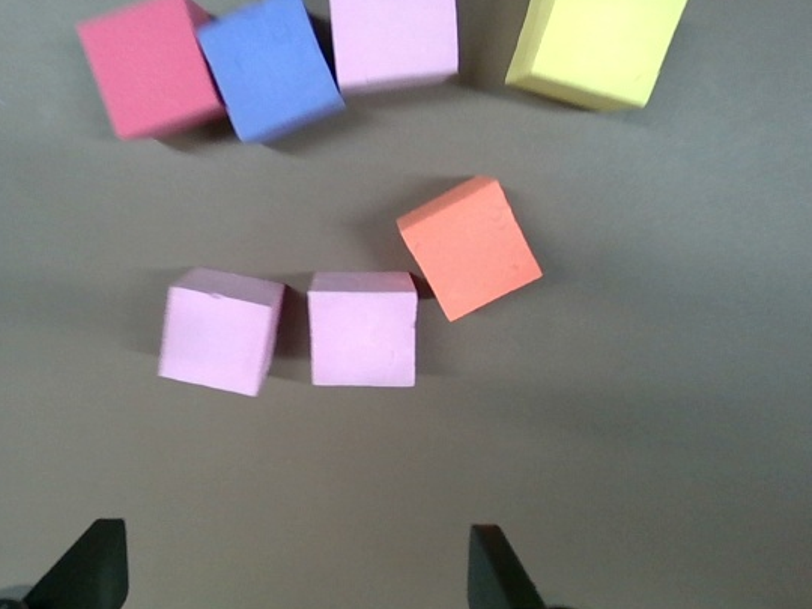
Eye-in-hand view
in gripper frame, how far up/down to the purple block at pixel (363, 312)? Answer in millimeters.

The gripper's vertical error to the purple block at pixel (363, 312), expressed in its own frame, is 58mm up.

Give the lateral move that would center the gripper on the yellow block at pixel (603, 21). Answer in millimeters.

Lining my fingers up with the yellow block at pixel (603, 21) takes a sideways move of 146mm to the right.

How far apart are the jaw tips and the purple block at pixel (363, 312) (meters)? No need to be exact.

Measured at the fingertips, my distance to the purple block at pixel (363, 312) is 0.20m.

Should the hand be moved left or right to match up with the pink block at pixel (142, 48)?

The lateral correction needed for the pink block at pixel (142, 48) is to the left.

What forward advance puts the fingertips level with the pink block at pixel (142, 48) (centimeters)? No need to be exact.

The gripper's remaining advance to be level with the pink block at pixel (142, 48) is 16cm.

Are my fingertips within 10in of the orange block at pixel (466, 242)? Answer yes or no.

Yes.

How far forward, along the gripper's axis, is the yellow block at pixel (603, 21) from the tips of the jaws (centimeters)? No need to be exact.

Moving straight along its axis, the tool tip reaches the level of the yellow block at pixel (603, 21) after 15cm.

